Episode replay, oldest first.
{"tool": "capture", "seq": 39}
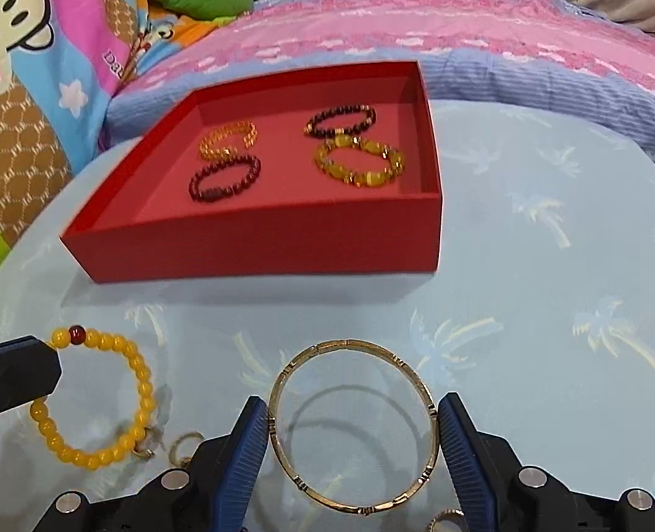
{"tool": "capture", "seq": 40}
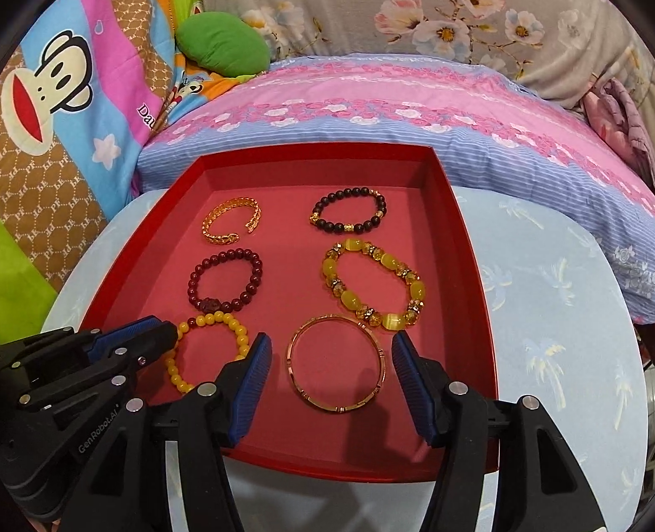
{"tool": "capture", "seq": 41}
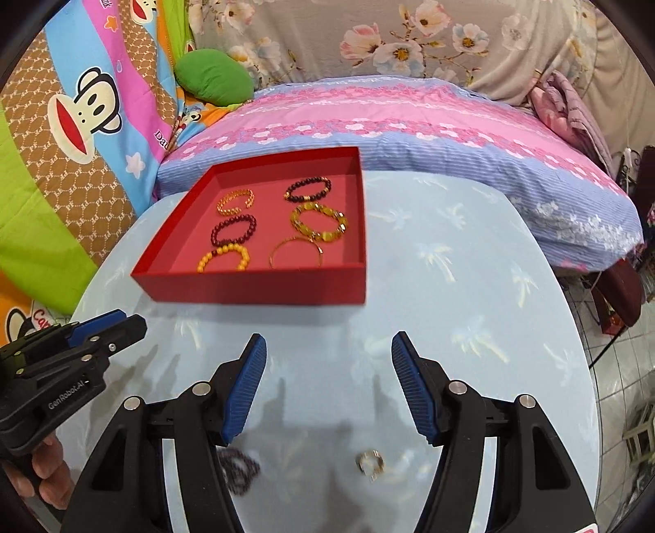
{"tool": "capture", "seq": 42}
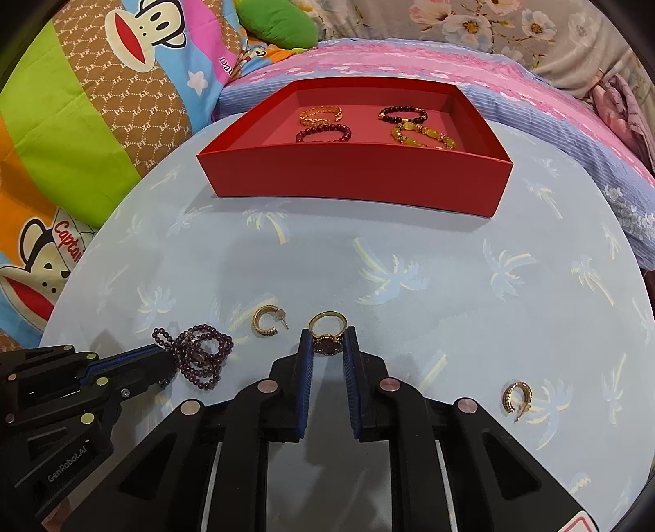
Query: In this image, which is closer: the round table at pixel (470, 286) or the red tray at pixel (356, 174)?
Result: the round table
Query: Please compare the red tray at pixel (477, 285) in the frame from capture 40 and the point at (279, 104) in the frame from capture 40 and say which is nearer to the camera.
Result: the red tray at pixel (477, 285) in the frame from capture 40
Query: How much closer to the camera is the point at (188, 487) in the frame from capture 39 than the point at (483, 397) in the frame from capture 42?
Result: 2.9 centimeters
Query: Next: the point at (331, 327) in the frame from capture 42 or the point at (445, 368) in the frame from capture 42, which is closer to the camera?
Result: the point at (445, 368) in the frame from capture 42
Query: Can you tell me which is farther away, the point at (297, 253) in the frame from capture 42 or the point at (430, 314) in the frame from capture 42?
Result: the point at (297, 253) in the frame from capture 42
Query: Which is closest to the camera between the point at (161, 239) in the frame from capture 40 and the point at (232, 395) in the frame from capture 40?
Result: the point at (232, 395) in the frame from capture 40
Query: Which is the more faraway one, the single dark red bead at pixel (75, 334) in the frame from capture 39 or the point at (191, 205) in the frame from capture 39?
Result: the point at (191, 205) in the frame from capture 39
